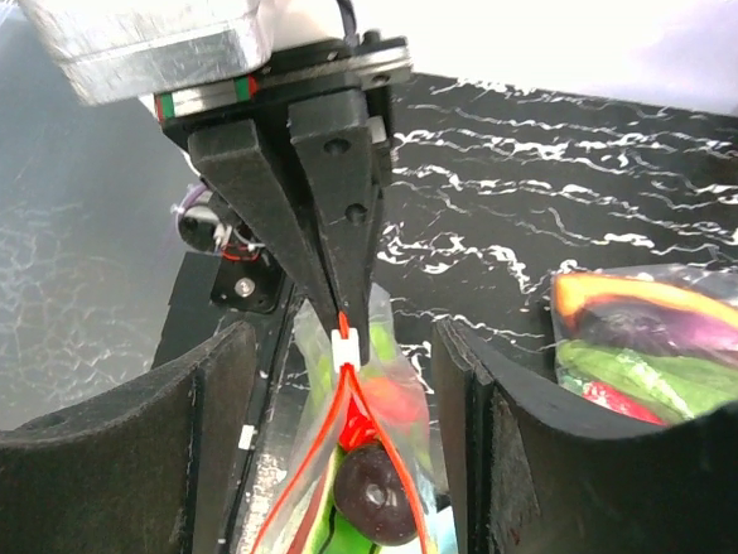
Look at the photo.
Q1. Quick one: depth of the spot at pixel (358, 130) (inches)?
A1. 5.6 in.

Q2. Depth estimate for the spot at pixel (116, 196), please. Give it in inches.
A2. 22.6 in.

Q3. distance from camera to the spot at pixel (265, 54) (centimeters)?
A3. 10.0 cm.

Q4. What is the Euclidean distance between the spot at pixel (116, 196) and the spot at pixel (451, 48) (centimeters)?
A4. 45.3 cm.

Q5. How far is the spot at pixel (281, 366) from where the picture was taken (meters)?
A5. 0.492 m.

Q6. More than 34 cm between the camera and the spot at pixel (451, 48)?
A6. Yes.

